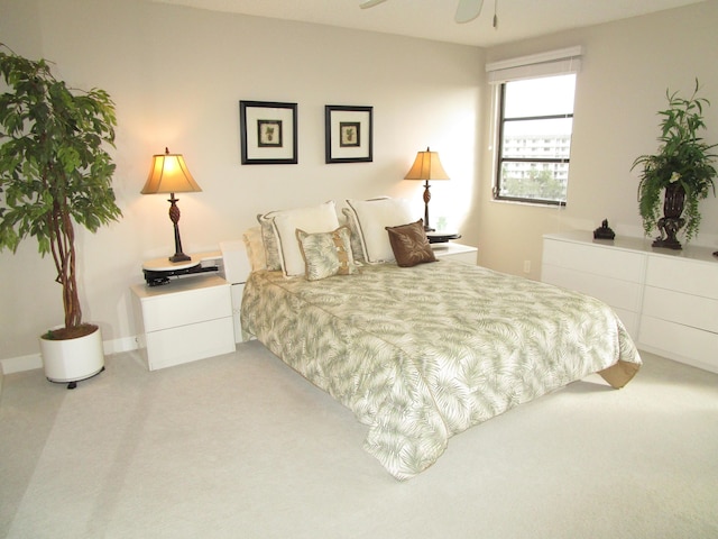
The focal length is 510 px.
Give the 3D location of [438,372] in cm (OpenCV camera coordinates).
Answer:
(36, 47, 231)

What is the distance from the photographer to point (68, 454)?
2551 millimetres

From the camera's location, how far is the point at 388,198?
4.50m

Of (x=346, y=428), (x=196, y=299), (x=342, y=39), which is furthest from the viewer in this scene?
(x=342, y=39)

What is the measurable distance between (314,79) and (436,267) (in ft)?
6.41

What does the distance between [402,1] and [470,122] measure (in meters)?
2.00

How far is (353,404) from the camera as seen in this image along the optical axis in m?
2.53

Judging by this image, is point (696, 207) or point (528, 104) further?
point (528, 104)

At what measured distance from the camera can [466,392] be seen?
238 cm

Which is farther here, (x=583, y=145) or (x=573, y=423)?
(x=583, y=145)

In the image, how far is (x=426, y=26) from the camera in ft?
14.3

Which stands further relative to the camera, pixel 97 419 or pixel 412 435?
pixel 97 419

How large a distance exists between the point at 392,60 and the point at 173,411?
3564 millimetres

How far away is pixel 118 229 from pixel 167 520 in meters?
2.33

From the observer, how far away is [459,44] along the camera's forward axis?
510cm

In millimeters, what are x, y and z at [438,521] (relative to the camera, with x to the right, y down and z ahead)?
(322, 1026, 2070)

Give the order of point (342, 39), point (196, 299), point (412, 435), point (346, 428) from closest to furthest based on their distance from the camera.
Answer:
point (412, 435) → point (346, 428) → point (196, 299) → point (342, 39)

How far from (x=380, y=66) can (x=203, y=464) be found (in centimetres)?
370

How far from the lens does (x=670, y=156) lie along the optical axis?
143 inches

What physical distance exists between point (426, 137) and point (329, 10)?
167 centimetres

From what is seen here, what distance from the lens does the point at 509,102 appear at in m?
5.26

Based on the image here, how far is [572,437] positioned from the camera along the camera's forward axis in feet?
8.71

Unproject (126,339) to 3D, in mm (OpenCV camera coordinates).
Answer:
(-1772, 534, 3869)
